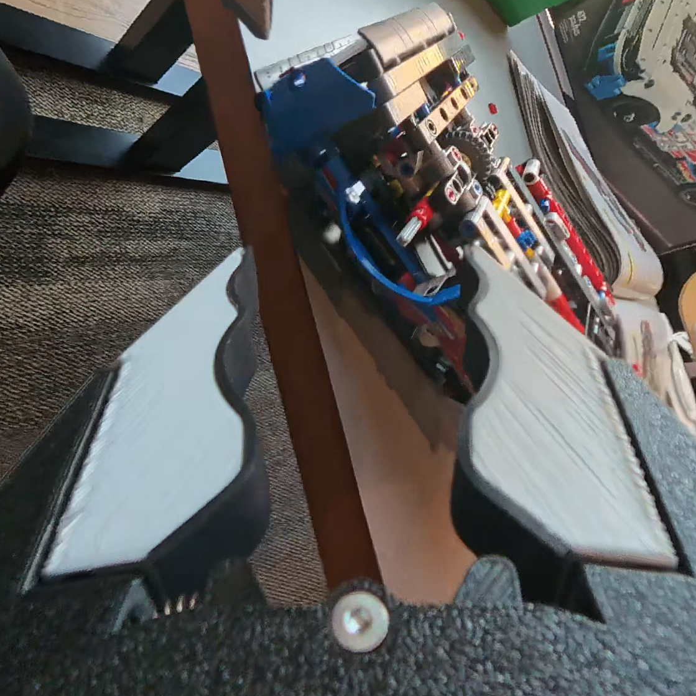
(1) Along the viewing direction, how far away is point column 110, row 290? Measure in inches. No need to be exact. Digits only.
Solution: 33
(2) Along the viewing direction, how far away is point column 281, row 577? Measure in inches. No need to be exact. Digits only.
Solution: 38
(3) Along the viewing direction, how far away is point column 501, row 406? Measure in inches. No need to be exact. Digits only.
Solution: 3
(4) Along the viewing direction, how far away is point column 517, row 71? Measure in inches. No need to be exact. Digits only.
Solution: 19
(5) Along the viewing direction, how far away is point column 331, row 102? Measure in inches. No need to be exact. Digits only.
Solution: 6
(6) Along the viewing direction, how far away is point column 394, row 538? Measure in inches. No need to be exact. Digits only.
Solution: 8
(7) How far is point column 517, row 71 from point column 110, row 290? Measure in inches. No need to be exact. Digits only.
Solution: 27
